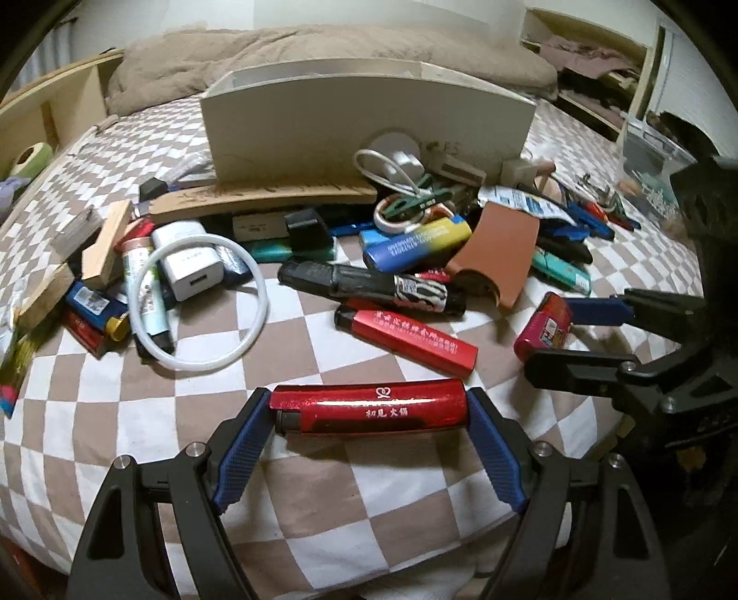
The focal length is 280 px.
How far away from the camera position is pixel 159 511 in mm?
79

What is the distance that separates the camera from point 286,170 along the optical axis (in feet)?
0.62

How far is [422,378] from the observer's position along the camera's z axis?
13.9 cm

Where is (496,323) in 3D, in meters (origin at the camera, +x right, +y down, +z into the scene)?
(0.080, 0.004, 0.162)

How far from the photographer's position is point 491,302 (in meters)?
0.17

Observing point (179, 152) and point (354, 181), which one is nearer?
point (354, 181)

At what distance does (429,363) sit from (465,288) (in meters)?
0.05

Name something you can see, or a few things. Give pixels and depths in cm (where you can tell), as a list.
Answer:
- glossy red lighter (374, 418): 10.4 cm
- brown leather sleeve (498, 259): 15.9 cm
- cream box (369, 116): 17.3 cm
- white cable ring (199, 300)
- blue-yellow lighter (415, 243): 16.9 cm
- black marker (369, 286): 14.9 cm

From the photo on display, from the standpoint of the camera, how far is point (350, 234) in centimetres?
20.7

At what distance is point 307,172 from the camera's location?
7.76 inches

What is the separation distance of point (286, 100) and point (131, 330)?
18.1 centimetres

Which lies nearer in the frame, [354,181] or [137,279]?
[137,279]

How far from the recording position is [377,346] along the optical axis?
0.486 feet

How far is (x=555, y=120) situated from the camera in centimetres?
67.0

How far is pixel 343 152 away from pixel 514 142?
0.595ft

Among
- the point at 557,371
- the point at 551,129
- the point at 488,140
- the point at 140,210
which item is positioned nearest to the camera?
the point at 557,371

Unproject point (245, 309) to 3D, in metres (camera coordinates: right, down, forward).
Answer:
(-0.071, -0.004, 0.157)

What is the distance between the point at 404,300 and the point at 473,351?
0.04m
